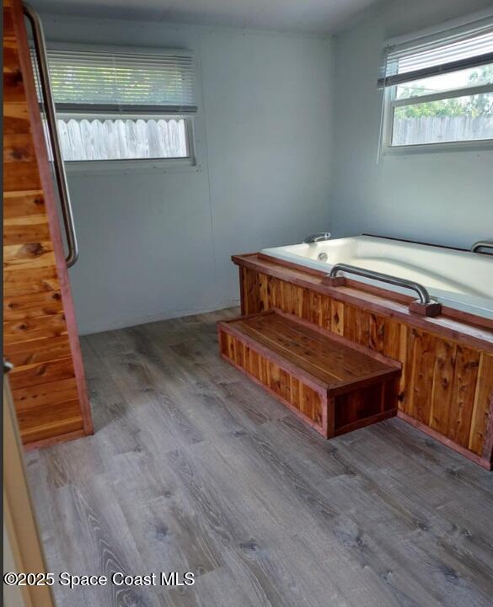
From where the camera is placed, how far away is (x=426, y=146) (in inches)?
119

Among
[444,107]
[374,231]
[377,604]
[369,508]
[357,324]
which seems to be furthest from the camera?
[374,231]

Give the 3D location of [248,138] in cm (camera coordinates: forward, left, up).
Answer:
(352, -1, 125)

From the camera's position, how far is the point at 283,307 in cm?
280

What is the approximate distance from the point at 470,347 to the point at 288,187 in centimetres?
239

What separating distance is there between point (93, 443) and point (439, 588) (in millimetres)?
1405

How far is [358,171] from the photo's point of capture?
3613 millimetres

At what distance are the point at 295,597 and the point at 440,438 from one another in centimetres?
97

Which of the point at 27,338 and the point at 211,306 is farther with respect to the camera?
the point at 211,306

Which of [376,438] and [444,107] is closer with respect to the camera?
[376,438]

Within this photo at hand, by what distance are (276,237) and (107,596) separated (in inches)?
116

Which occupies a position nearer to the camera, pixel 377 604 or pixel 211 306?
pixel 377 604

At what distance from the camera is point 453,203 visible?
2895 mm

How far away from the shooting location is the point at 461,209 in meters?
2.85

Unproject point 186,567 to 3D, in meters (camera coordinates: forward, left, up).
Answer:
(1.38, 0.18, -0.78)

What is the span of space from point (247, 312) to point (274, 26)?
2.02 m

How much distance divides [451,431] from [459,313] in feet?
1.57

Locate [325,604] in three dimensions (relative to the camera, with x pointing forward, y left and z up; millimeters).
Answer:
(1244, -211, -803)

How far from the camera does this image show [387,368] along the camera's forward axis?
81.2 inches

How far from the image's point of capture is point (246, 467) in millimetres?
1811

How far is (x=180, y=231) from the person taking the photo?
3.46m

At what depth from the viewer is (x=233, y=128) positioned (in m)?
3.44

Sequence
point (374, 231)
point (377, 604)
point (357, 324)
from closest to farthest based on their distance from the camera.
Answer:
point (377, 604), point (357, 324), point (374, 231)
